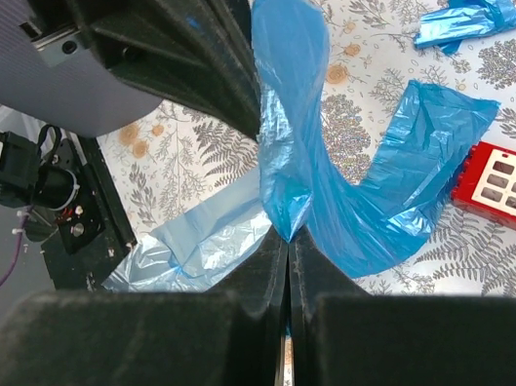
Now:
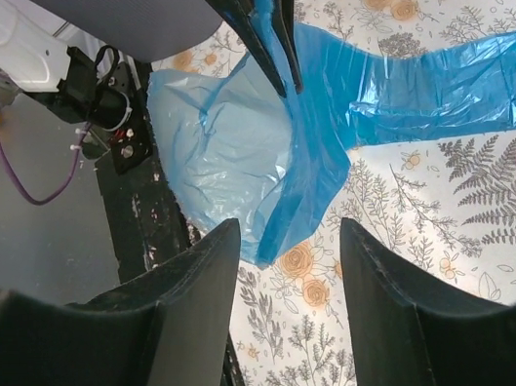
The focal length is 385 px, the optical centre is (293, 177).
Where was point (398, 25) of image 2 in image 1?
[332, 88]
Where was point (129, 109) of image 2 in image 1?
[76, 186]
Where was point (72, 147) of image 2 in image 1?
[14, 231]
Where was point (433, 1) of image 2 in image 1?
[359, 65]
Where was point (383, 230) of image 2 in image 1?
hidden
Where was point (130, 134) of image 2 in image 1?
[79, 211]
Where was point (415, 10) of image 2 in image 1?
[345, 74]
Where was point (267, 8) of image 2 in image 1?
moved
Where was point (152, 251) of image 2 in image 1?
hidden
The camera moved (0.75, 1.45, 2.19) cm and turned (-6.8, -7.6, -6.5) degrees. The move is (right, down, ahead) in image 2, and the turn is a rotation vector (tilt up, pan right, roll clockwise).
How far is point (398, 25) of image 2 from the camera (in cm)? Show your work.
Same point in image 1: (332, 88)
Lens distortion: small
With the camera's turn undone = (332, 88) rotated by (6.8, 7.6, 6.5) degrees = (400, 44)
Parallax in y = 44 − 25 = 19 px
Pixels from centre = 44 − 177 = -133 px
Depth = (focal length × move down − pixels from centre × move ahead) / parallax = (385 × 1.45 − (-133) × 2.19) / 19 = (558.25 − (-291.27)) / 19 = 849.52 / 19 = 44.7 cm
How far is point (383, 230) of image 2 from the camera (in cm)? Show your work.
Same point in image 1: hidden, so can't triangulate
Depth ≈ 38.7 cm
